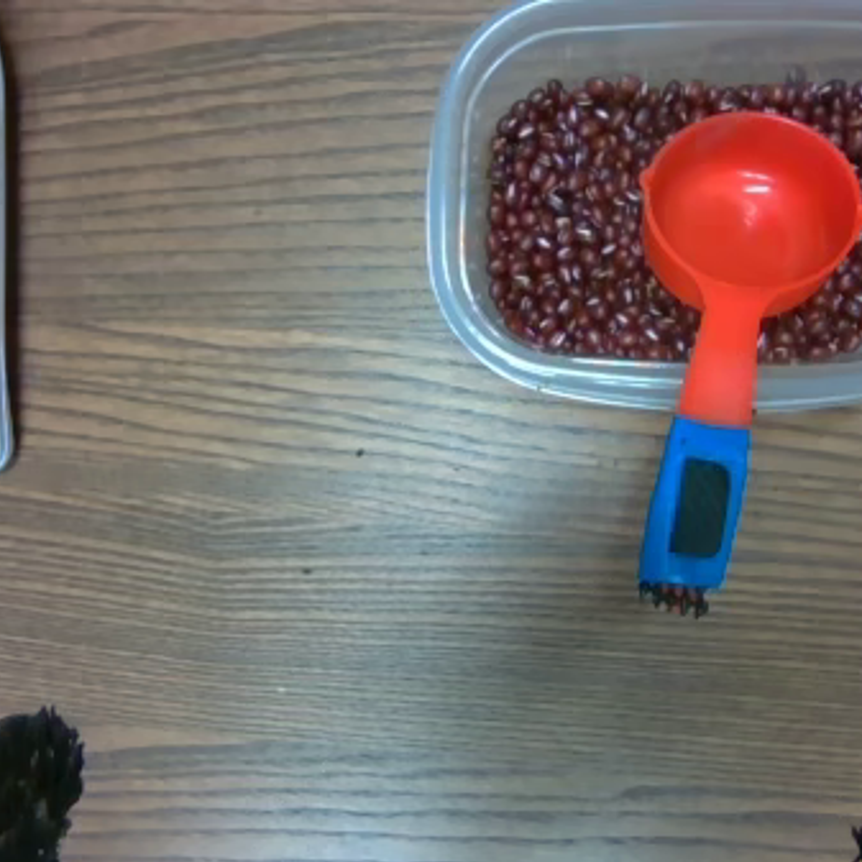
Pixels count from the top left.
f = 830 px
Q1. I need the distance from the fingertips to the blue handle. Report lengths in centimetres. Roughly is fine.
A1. 13

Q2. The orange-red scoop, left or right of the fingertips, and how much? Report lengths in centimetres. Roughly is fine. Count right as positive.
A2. +9

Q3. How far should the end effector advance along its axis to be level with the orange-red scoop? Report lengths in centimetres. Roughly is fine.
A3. 21

